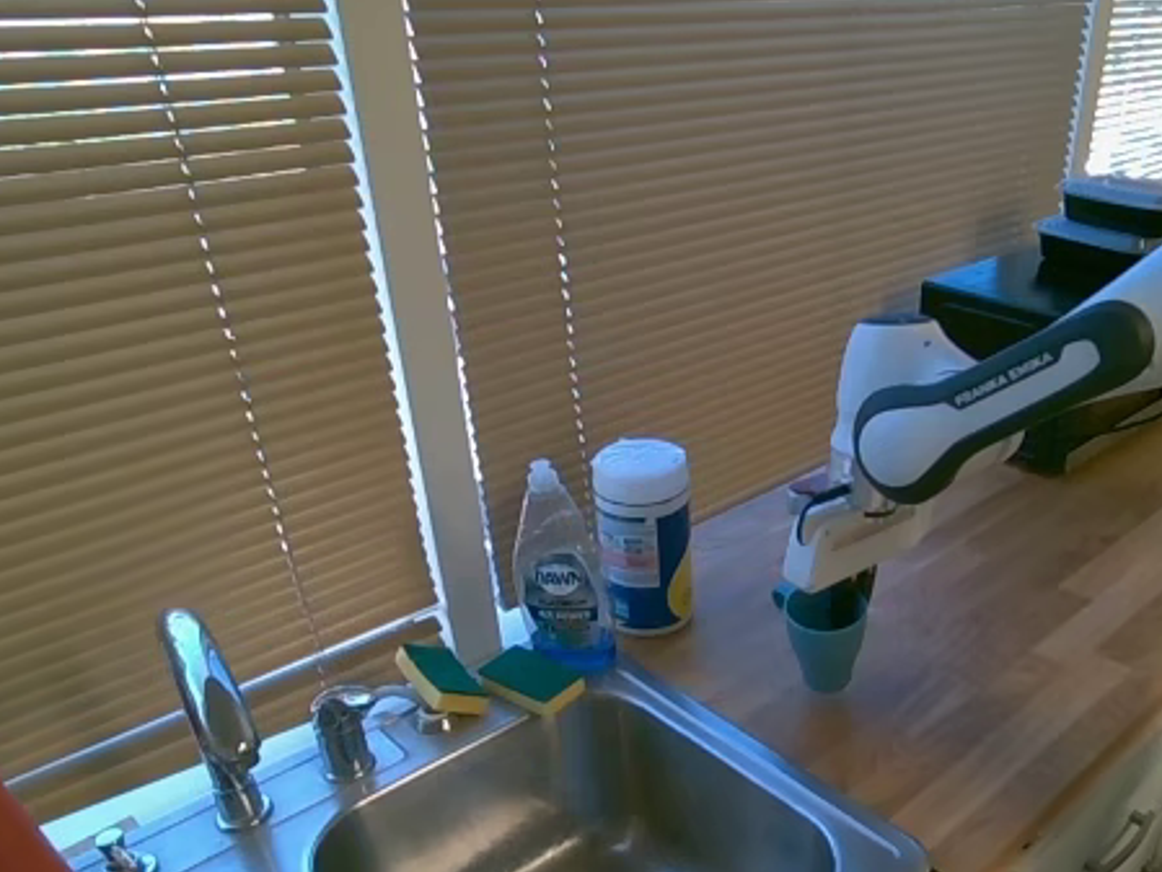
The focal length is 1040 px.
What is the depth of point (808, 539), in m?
0.971
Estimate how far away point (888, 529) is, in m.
1.052
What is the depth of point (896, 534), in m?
1.067
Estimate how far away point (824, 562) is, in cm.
98.8
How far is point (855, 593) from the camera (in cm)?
106.6
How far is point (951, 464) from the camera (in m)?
0.828
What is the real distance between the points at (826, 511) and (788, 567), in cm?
6.6
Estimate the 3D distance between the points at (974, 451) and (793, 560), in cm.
23.2
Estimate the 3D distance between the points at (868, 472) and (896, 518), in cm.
20.5
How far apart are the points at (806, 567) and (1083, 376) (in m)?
0.322
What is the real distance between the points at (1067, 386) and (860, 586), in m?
0.360
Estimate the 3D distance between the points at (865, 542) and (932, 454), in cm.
21.2
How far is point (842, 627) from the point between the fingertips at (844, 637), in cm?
2.2
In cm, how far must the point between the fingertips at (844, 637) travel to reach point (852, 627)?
2.2
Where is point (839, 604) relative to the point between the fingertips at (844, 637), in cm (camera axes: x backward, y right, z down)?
3.1, -0.9, -3.7
